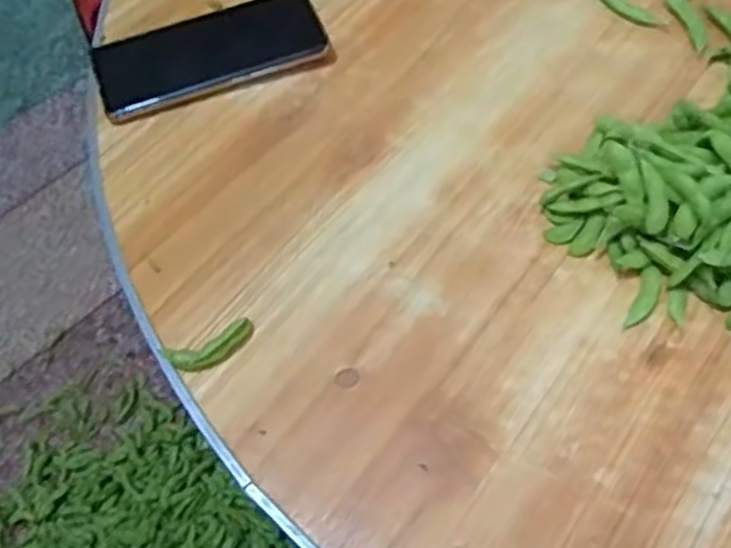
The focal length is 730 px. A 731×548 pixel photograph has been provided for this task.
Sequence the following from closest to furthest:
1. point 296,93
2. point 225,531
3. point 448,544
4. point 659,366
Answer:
point 448,544
point 659,366
point 296,93
point 225,531

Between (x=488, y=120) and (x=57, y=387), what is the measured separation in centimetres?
98.3

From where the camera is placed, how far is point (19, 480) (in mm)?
1160

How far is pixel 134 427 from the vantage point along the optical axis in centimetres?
119.5

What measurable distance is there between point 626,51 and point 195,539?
84.4cm

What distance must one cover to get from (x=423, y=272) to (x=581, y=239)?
10.3 cm

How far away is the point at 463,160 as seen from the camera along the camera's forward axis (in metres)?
0.50

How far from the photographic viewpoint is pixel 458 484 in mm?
381

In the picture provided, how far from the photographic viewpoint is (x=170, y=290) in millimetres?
465

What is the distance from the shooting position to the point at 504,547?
361mm

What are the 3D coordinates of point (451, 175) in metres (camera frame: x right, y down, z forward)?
(0.060, -0.066, 0.494)

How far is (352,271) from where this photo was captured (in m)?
0.46

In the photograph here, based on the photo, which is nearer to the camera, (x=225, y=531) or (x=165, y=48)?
(x=165, y=48)

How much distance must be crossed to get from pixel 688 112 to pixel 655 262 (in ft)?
0.37

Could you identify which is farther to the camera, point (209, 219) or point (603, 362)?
point (209, 219)

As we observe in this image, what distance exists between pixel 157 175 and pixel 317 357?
18.1cm

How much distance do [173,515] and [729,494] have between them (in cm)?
86.4

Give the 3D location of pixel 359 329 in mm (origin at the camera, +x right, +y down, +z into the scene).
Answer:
(-2, 33, 438)

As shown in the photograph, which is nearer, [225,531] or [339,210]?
[339,210]

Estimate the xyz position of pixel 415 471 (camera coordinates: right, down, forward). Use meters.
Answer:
(0.028, 0.106, 0.388)

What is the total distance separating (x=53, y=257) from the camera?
4.504 ft

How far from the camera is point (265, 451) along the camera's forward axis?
1.322ft

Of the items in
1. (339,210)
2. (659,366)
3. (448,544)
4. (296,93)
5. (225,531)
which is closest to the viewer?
(448,544)
